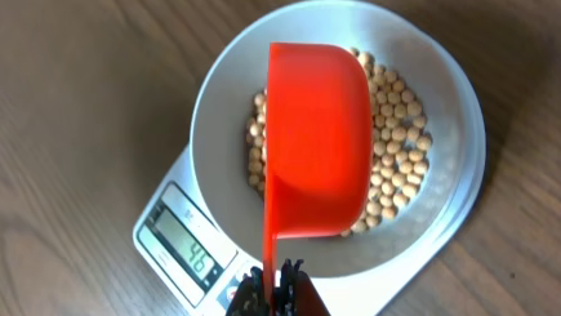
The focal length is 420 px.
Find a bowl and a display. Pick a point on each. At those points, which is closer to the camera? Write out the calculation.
Bowl: at (339, 22), depth ≈ 18.7 cm
Display: at (170, 228), depth ≈ 28.1 cm
Compare the depths: 18.7 < 28.1
Closer: bowl
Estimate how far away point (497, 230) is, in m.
0.220
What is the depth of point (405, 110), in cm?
19.8
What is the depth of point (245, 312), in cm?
7.9
